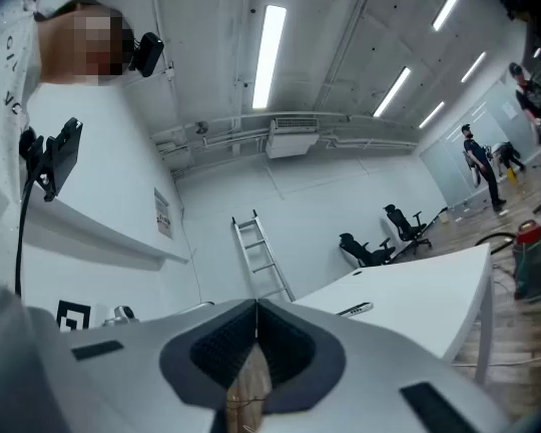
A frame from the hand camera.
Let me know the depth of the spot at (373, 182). 369 cm, roughly.
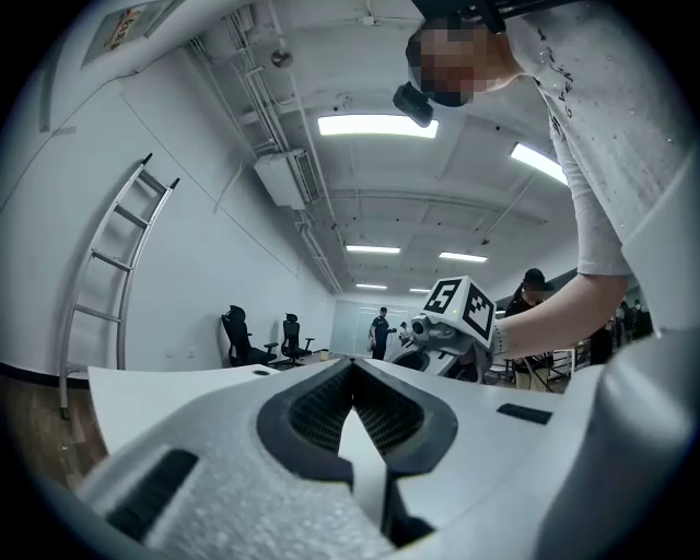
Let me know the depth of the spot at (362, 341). 596 cm, roughly.
